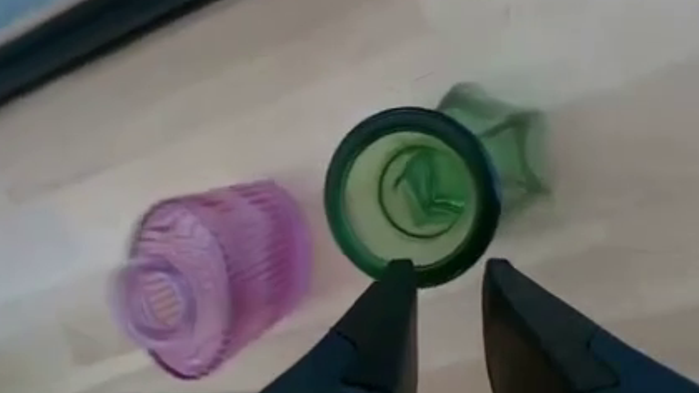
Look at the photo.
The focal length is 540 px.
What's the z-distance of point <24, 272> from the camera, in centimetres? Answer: Around 31.5 cm
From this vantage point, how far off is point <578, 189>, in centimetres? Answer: Around 20.9 cm
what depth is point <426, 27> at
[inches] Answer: Around 8.7 in
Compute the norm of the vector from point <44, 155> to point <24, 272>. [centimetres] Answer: Around 6.8 cm
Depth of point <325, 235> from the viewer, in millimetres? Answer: Around 250 mm
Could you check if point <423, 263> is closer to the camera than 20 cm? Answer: Yep
